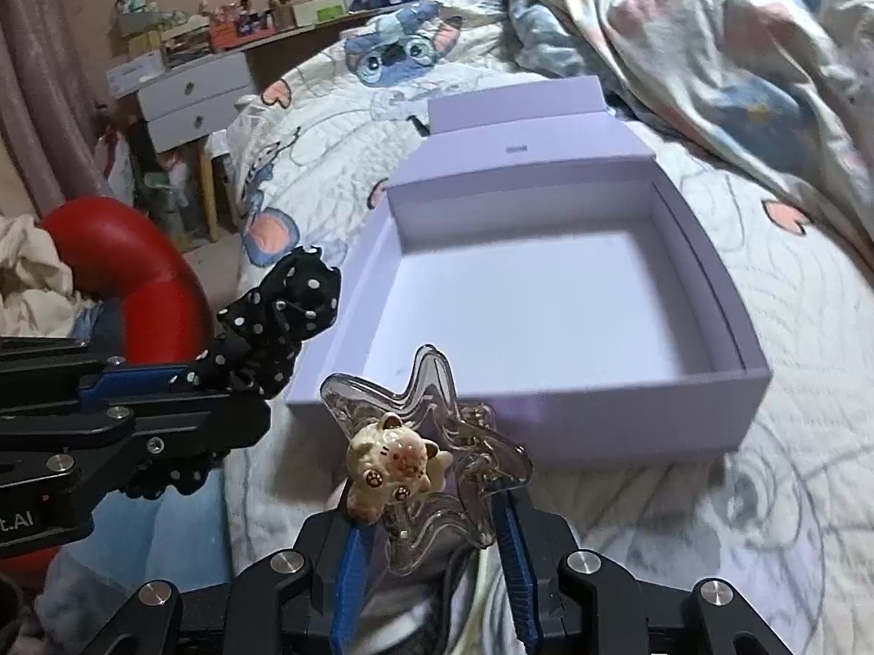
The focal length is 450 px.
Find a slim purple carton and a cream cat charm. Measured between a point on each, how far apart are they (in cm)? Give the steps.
Slim purple carton: pixel (531, 242), depth ~ 33.9 cm
Cream cat charm: pixel (393, 463), depth ~ 9.0 cm
Difference across the image ~ 13.9 cm
Depth difference = 33.9 - 9.0 = 24.9 cm
Straight-line distance = sqrt(difference across the image**2 + depth difference**2) = sqrt(13.9**2 + 24.9**2) = 28.5 cm
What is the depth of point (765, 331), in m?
0.232
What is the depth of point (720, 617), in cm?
5.6
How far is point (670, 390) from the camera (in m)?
0.161
